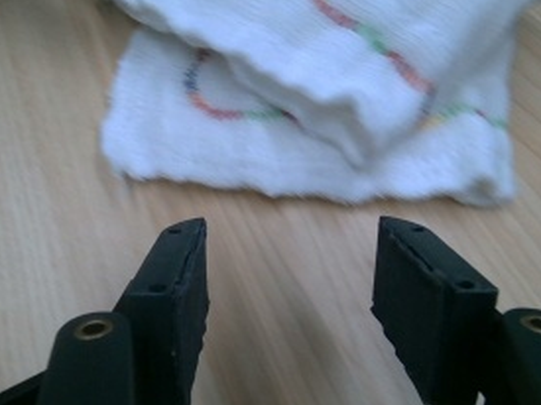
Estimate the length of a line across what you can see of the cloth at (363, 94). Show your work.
Real size ≈ 14.7 cm
Endpoints: (113, 94), (506, 94)
Size in the image = 506 - 113 = 393 px
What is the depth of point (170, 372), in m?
0.068
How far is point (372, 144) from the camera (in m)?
0.135
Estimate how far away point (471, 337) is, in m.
0.069
